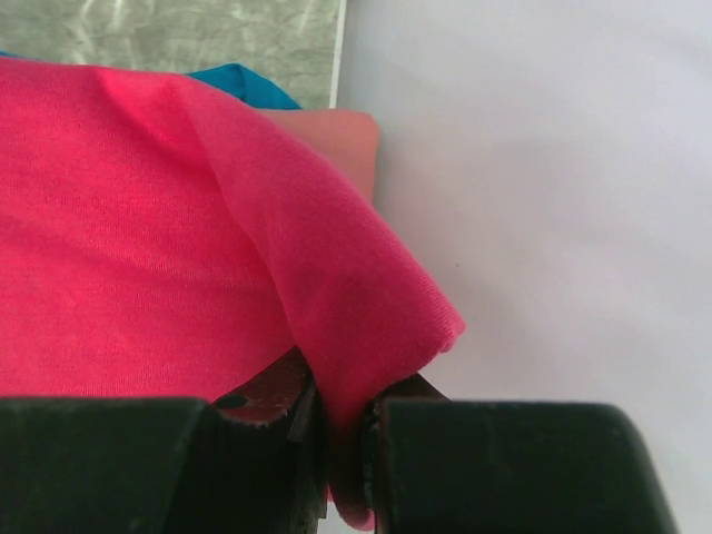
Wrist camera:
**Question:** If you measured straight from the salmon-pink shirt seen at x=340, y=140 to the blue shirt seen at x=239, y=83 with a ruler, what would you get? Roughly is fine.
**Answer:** 3 in

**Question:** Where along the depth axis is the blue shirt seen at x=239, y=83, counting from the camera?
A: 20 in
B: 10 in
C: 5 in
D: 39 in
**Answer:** B

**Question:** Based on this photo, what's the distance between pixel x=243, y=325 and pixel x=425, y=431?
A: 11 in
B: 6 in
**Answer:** B

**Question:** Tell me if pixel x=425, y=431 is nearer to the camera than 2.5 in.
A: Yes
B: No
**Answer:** A

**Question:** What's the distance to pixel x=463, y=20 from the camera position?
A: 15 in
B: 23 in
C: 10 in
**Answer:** C

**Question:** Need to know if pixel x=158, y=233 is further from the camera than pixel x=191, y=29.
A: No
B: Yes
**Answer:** A

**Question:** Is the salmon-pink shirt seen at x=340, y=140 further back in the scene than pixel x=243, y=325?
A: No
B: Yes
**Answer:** B

